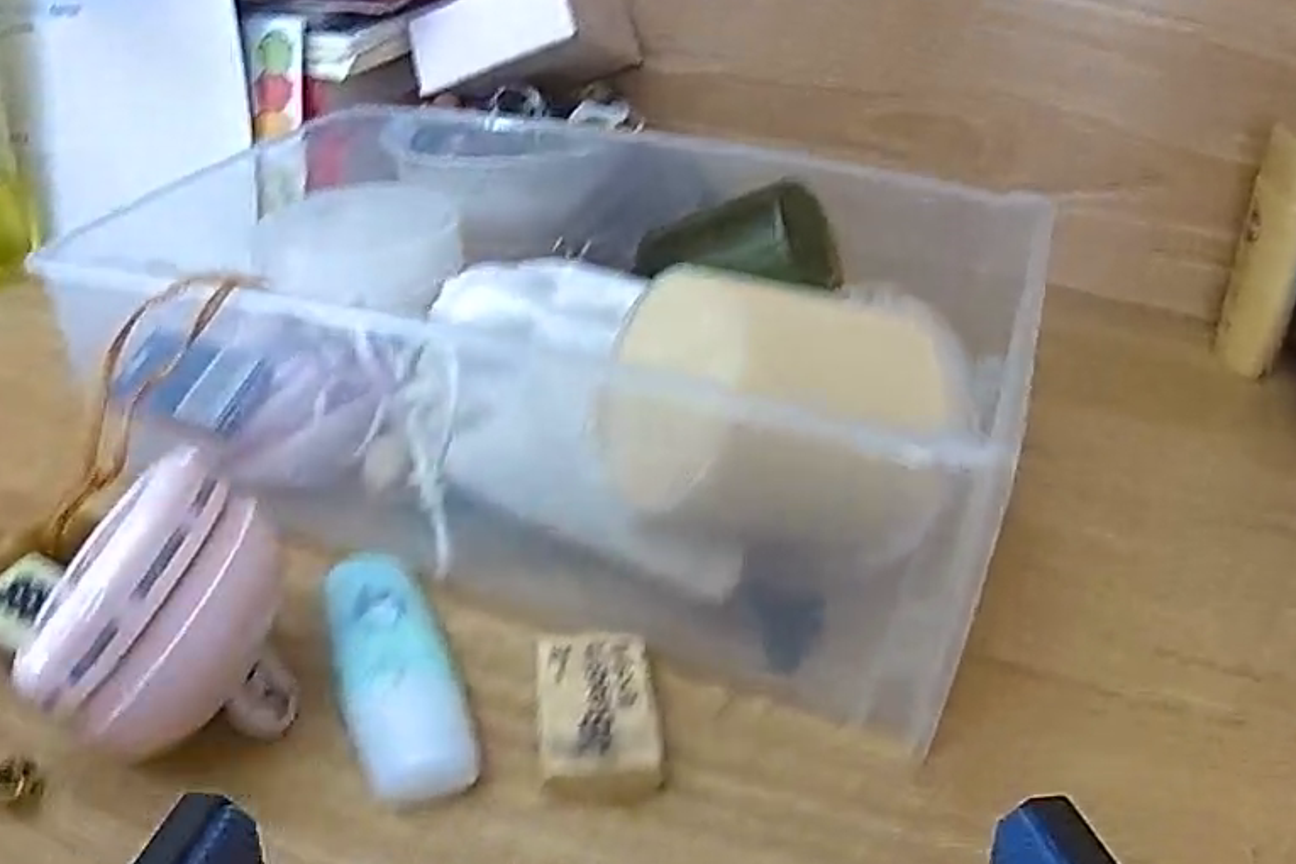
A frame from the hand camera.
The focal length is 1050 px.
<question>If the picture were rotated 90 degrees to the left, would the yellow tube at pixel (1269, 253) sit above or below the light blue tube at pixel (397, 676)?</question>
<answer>above</answer>
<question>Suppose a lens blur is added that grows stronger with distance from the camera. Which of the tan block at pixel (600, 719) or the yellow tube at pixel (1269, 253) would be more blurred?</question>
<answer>the yellow tube</answer>
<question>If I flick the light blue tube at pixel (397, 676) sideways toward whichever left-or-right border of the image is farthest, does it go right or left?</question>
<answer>right</answer>
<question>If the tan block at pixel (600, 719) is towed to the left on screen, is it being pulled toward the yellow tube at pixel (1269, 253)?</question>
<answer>no</answer>
